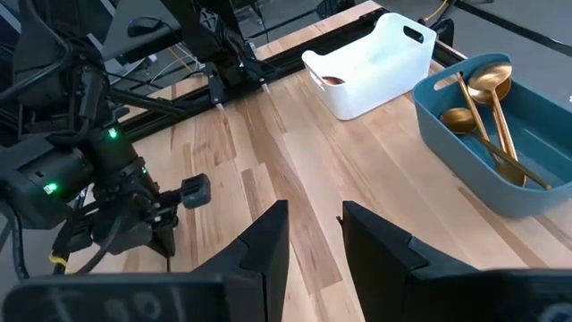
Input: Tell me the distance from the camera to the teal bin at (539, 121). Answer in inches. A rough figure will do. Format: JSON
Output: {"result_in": 14}
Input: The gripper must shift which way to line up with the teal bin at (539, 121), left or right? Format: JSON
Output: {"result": "right"}
